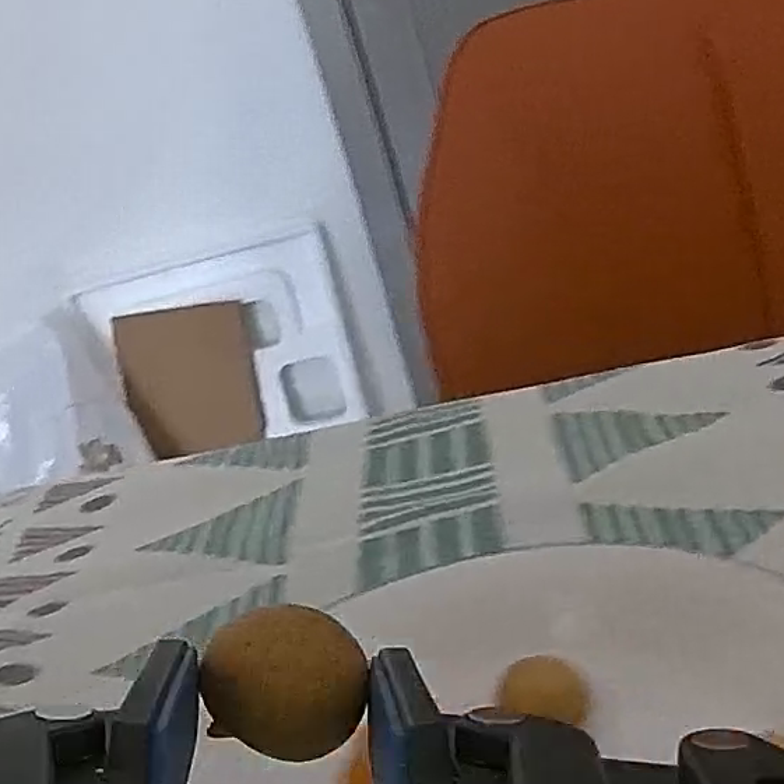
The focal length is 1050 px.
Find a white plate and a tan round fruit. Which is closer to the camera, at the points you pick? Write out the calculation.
White plate: at (682, 646), depth ≈ 26.4 cm
Tan round fruit: at (287, 671), depth ≈ 12.5 cm
Comparison: 12.5 < 26.4
Answer: tan round fruit
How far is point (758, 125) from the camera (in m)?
0.653
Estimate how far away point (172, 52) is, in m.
1.600
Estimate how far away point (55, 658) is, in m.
0.396
